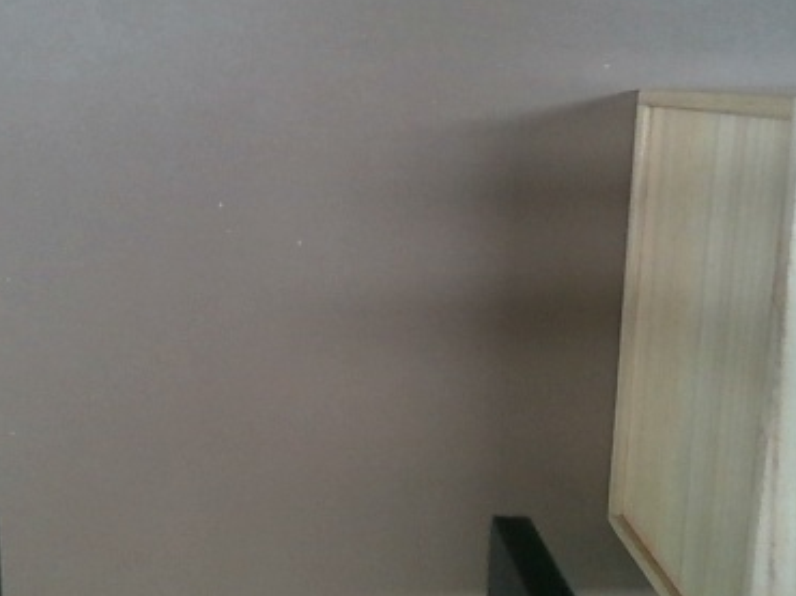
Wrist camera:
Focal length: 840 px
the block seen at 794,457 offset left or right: Right 0.275 m.
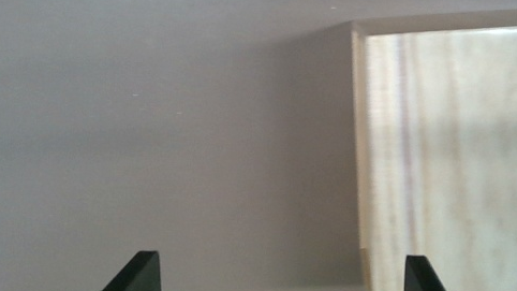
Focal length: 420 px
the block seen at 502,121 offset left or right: Right 0.177 m.
